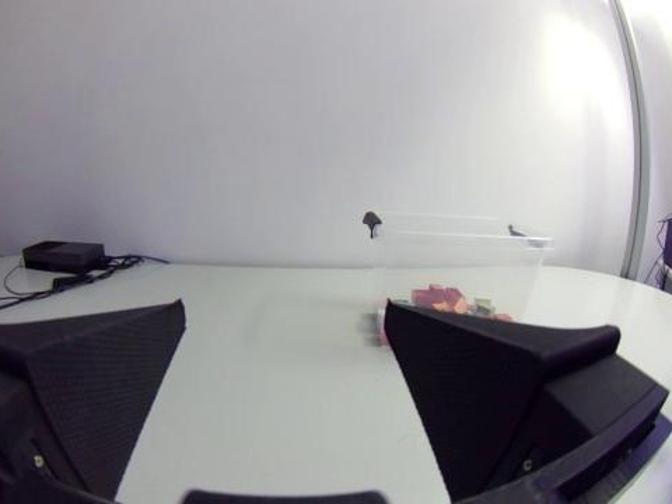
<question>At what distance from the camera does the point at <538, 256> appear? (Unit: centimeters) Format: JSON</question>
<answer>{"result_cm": 42.3}</answer>
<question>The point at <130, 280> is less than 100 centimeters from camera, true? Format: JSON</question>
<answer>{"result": true}</answer>
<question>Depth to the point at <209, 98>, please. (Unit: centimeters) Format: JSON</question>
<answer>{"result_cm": 67.7}</answer>
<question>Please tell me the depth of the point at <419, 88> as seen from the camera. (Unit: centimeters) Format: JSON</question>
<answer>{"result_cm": 73.8}</answer>
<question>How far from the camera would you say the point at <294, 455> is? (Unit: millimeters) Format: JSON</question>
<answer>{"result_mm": 252}</answer>
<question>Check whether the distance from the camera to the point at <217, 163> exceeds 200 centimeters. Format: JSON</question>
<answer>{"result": false}</answer>
